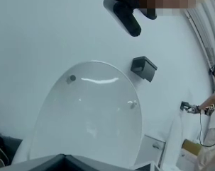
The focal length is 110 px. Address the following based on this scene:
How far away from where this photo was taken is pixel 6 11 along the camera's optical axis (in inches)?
14.36

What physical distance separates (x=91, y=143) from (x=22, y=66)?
1.643 feet

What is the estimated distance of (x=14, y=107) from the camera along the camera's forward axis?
40.1 centimetres

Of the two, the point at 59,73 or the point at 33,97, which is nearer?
the point at 33,97

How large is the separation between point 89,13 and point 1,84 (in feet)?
2.232

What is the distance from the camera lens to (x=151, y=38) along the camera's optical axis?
100.5cm

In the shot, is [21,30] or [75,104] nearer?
[75,104]

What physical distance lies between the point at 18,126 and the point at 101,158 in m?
0.478

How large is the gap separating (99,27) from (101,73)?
1.645ft

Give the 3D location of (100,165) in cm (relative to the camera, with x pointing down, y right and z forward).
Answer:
(6.7, -0.1, 7.8)

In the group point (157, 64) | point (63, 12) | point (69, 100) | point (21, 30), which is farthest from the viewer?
point (157, 64)

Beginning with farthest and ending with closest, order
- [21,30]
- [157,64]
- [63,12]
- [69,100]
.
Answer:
[157,64]
[63,12]
[21,30]
[69,100]

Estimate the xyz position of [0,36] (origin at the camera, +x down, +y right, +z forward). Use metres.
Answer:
(-0.296, -0.506, 0.358)

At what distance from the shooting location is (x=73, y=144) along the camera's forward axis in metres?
0.236

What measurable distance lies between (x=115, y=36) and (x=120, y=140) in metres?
0.669

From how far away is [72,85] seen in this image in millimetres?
257

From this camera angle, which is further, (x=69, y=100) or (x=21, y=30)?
(x=21, y=30)

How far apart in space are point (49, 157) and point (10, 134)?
1.920 ft

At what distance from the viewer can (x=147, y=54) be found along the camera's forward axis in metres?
0.972

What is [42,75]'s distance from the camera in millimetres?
497

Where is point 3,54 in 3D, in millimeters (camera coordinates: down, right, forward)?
(-193, -495, 371)

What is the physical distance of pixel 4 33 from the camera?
0.369m

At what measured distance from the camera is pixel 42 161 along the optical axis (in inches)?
2.60
